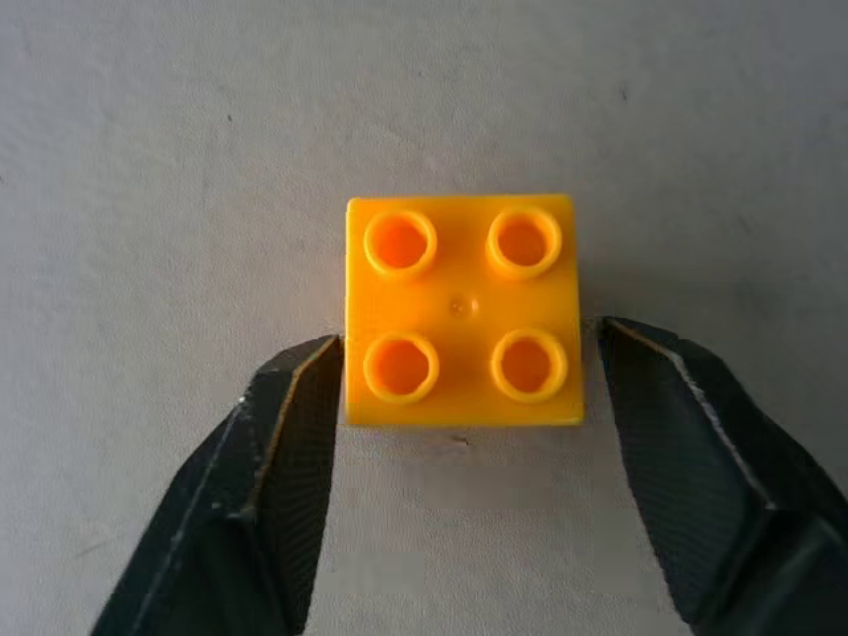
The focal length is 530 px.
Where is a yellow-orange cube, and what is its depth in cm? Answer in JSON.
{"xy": [464, 308], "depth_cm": 8.0}
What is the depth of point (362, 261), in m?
0.08
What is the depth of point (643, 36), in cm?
11.1
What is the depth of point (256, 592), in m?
0.06
